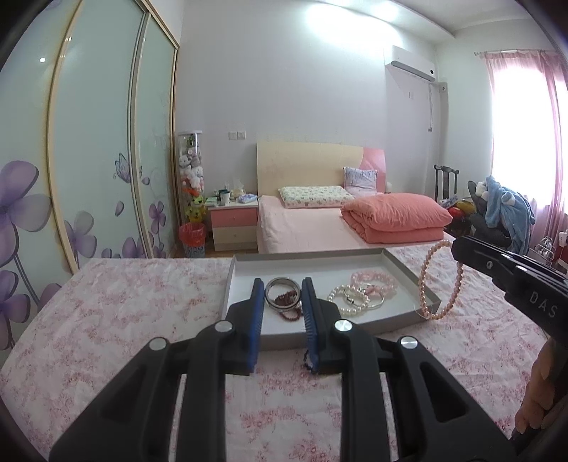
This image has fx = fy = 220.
<question>distance camera point (109, 137)</question>
<answer>87.3 cm</answer>
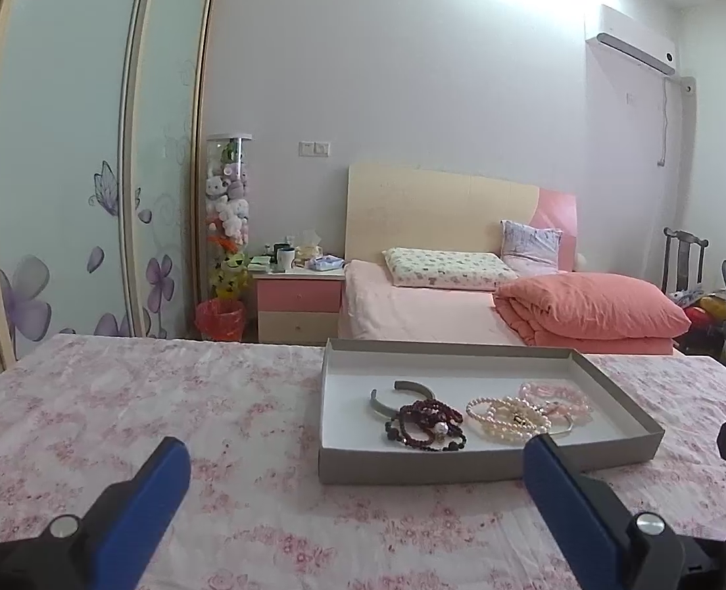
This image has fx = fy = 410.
<question>distance camera point (317, 229)</question>
<answer>232.7 cm</answer>
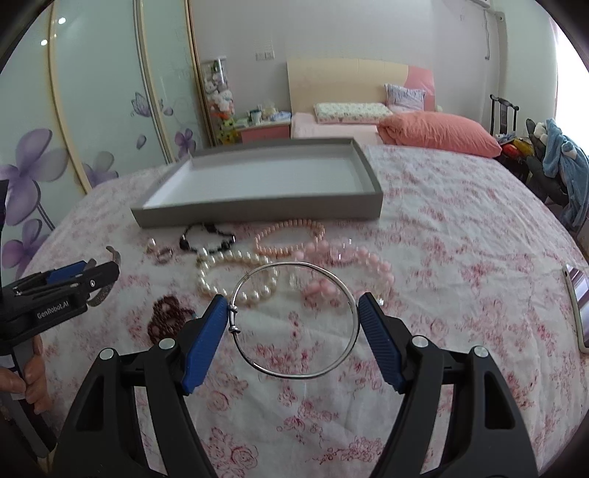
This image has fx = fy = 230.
<question>distance camera point (184, 279)</question>
<answer>20.2 cm</answer>
